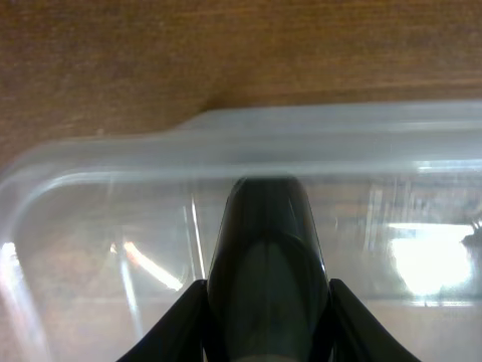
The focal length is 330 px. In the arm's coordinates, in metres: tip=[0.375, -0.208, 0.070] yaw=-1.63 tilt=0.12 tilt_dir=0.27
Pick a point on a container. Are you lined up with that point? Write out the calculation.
Container: at (448, 182)
Spot straight below the gripper: (276, 198)
Gap right in the picture ≈ 0.084 m
Gap up in the picture ≈ 0.011 m
Picture right, in the arm's axes = (cos(yaw), sin(yaw)) = (cos(-1.63), sin(-1.63)) = (-0.059, -0.998)
Picture up, in the arm's axes = (-sin(yaw), cos(yaw)) = (0.998, -0.059)
Move = gap right * picture right + gap up * picture up = 0.084 * (-0.059, -0.998) + 0.011 * (0.998, -0.059) = (0.006, -0.084) m
Goal = tip + move = (0.375, -0.208) + (0.006, -0.084) = (0.381, -0.292) m
Distance to move = sqrt(0.006^2 + (-0.084)^2) = 0.084 m
Lined up (within 0.02 m)? 0.084 >= 0.02, so no
